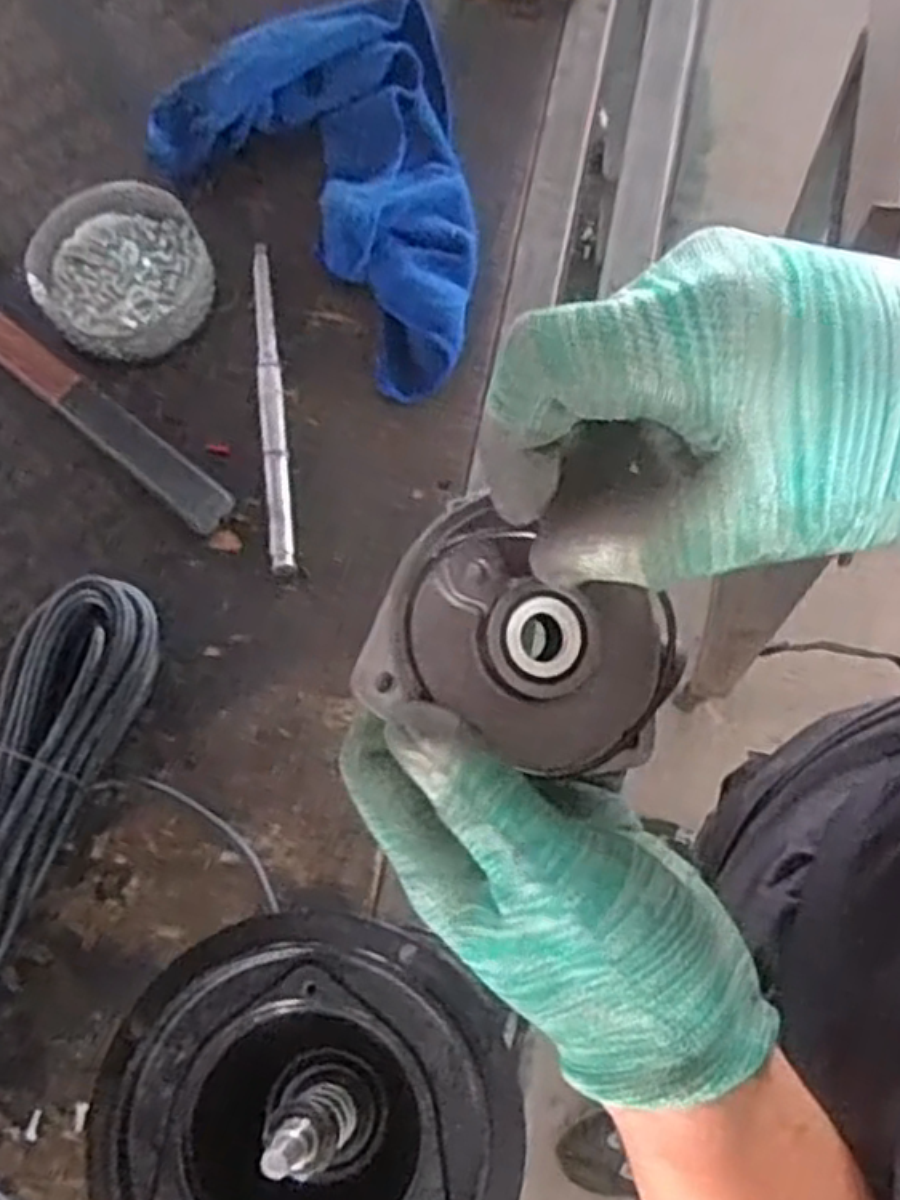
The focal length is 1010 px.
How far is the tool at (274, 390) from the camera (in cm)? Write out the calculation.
Edge pixels: (260, 242), (285, 578)
Actual size across the line of sight ≈ 23.3 cm
Size in the image = √((285 - 260)² + (578 - 242)²) = 337 px
Depth = focal length · actual size / size in the image = 1010 · 23.3 / 337 = 69.8 cm
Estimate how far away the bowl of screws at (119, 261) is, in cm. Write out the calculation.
Edge pixels: (23, 274), (216, 274)
Actual size across the line of sight ≈ 13.9 cm
Size in the image = 216 - 23 = 193 px
Depth = focal length · actual size / size in the image = 1010 · 13.9 / 193 = 72.7 cm
